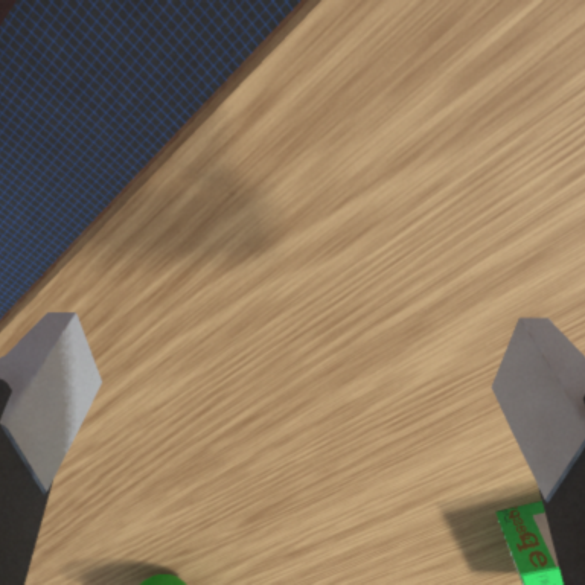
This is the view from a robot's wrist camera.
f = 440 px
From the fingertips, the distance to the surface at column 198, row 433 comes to 4.7 inches.
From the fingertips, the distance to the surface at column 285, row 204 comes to 2.2 inches.
